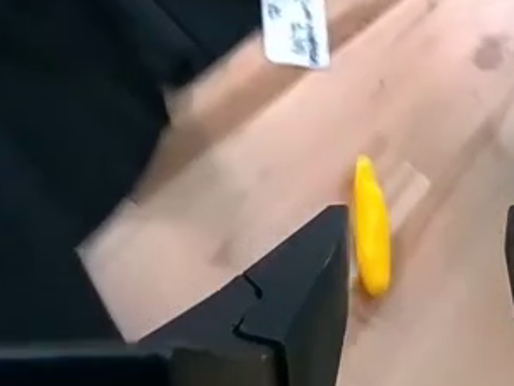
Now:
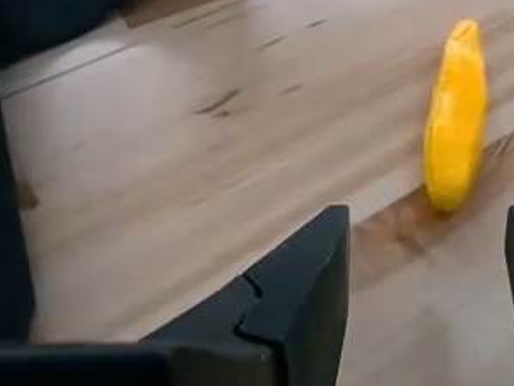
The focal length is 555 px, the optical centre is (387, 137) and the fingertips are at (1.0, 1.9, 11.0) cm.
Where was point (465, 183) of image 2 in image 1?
[386, 277]
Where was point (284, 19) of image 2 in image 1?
[242, 174]
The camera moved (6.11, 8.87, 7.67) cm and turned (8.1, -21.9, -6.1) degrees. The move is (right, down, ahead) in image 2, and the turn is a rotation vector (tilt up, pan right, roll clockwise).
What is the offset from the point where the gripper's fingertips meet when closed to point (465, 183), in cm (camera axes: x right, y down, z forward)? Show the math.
Match in image 1: (386, 277)
Lens distortion: small
Without the rotation = (386, 277) rotated by (-8.1, 21.9, 6.1) degrees = (592, 390)
Parallax in y = 390 - 183 = 207 px
Pixels from centre = 390 - 137 = 253 px
Depth = (focal length * move down - pixels from centre * move ahead) / parallax = (555 * 8.87 - 253 * 7.67) / 207 = (4922.85 - 1940.51) / 207 = 2982.34 / 207 = 14.4 cm
Right of the camera = (x - centre x) * depth / focal length = (465 - 387) * 14.4 / 555 = 2.0 cm
Down from the camera = (y - centre y) * depth / focal length = (183 - 137) * 14.4 / 555 = 1.2 cm
From the fingertips = (right, down, depth) - fingertips = (2.0, 1.2, 14.4) - (1.0, 1.9, 11.0) = (1.0, -0.7, 3.4) cm
Between the fingers? no
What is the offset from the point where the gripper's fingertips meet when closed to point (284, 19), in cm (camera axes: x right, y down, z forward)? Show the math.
Match in image 1: (242, 174)
Lens distortion: small
Without the rotation = (242, 174) rotated by (-8.1, 21.9, 6.1) degrees = (450, 249)
Parallax in y = 249 - 19 = 230 px
Pixels from centre = 249 - 137 = 112 px
Depth = (focal length * move down - pixels from centre * move ahead) / parallax = (555 * 8.87 - 112 * 7.67) / 230 = (4922.85 - 859.04) / 230 = 4063.81 / 230 = 17.7 cm
Right of the camera = (x - centre x) * depth / focal length = (284 - 387) * 17.7 / 555 = -3.3 cm
Down from the camera = (y - centre y) * depth / focal length = (19 - 137) * 17.7 / 555 = -3.8 cm
From the fingertips = (right, down, depth) - fingertips = (-3.3, -3.8, 17.7) - (1.0, 1.9, 11.0) = (-4.3, -5.7, 6.7) cm
Between the fingers? no
